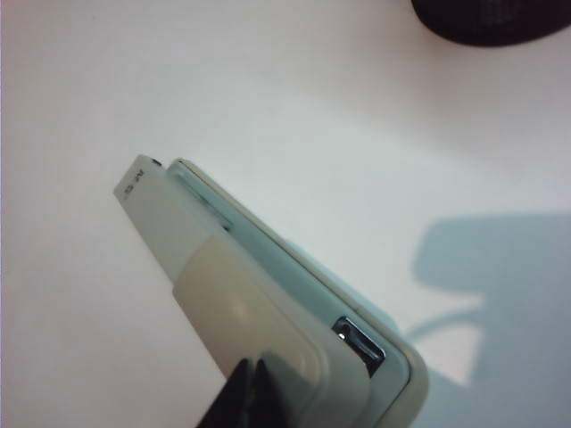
### Can you tell me whether the spot at (327, 367) or the spot at (306, 72) is closer to the camera?
The spot at (327, 367)

### Does the spot at (16, 319) lie farther from the camera than the spot at (267, 78)? Return a boolean.
True

### What's the depth of the spot at (494, 277) in this frame in cm? A rough figure will do.
13cm

### Estimate, in the real 3D scene, the distance from the spot at (103, 49) to the spot at (494, 277). Answer in cm. A rough figure will do.
28cm

### Depth estimate for the spot at (103, 49), please. Answer in cm. A rough figure will do.
28cm

### If I'm looking through this camera, how far away is the spot at (66, 316) in cm? A rough figure will do.
22cm

### In three-dimensional space, how far apart are the spot at (16, 319) and the spot at (66, 316) in cm? A rough figure will do.
5cm

